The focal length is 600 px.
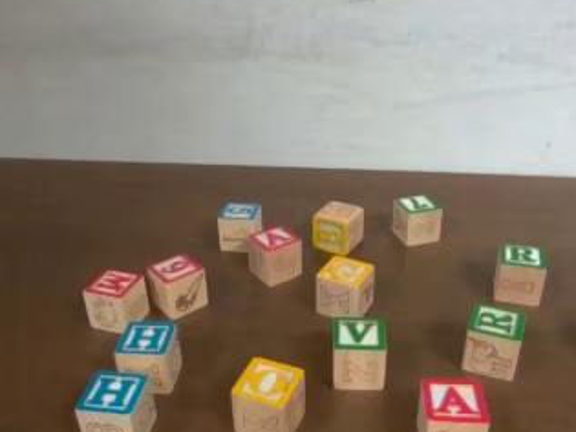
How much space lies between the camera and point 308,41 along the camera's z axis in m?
0.582

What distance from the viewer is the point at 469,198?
56.3cm

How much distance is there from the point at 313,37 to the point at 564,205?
0.929 ft

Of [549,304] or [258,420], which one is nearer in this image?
[258,420]

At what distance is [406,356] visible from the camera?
0.368 meters

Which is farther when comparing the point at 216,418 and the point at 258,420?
the point at 216,418

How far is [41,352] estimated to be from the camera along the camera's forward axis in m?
0.382

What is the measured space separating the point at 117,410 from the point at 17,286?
0.681 ft

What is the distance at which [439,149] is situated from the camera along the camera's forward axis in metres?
0.610

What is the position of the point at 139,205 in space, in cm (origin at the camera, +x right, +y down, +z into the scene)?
(-14.2, -0.9, 57.3)

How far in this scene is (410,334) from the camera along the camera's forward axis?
388 millimetres

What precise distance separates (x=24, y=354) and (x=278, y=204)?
26.7 cm

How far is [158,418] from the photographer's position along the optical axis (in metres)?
0.328

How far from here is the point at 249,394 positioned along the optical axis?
0.300m

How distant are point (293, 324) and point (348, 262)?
0.057m

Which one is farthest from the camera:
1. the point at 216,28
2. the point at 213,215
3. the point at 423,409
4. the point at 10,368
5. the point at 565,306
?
the point at 216,28

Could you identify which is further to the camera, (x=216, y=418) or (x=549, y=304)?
(x=549, y=304)

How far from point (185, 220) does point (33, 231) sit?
0.136 meters

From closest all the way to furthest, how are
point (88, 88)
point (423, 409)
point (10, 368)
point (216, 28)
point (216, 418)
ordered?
point (423, 409)
point (216, 418)
point (10, 368)
point (216, 28)
point (88, 88)

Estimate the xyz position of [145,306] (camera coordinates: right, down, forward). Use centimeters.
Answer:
(-9.9, 6.3, 40.8)

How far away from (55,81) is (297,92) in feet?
0.863

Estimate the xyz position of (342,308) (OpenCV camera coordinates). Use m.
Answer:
(0.037, 0.062, 0.395)

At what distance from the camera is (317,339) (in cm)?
38.5
